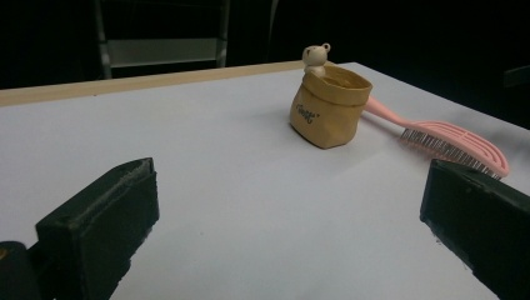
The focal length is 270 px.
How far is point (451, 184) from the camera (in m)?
0.076
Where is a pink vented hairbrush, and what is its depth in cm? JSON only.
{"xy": [455, 145], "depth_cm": 31.5}
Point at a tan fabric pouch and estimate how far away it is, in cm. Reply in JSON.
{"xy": [330, 100], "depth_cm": 28.7}
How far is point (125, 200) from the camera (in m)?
0.069
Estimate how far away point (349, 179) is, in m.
0.282
